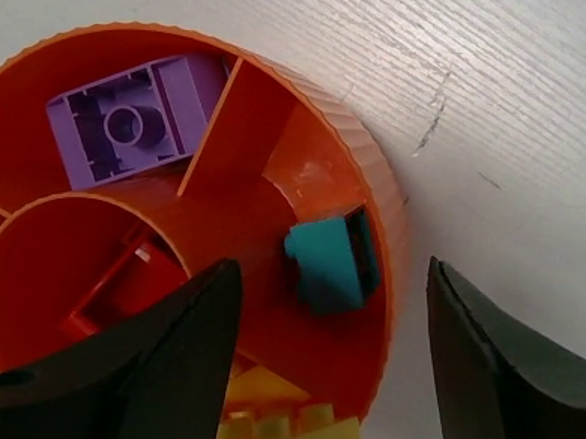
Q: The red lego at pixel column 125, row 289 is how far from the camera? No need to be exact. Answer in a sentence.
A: The distance from the camera to the red lego at pixel column 125, row 289 is 178 mm.
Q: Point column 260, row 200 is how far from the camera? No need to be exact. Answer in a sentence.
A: The distance from the camera to point column 260, row 200 is 201 mm.
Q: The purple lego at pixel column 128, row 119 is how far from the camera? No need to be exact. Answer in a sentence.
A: The distance from the camera to the purple lego at pixel column 128, row 119 is 196 mm.
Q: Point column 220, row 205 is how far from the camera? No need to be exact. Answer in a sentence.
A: The distance from the camera to point column 220, row 205 is 176 mm.
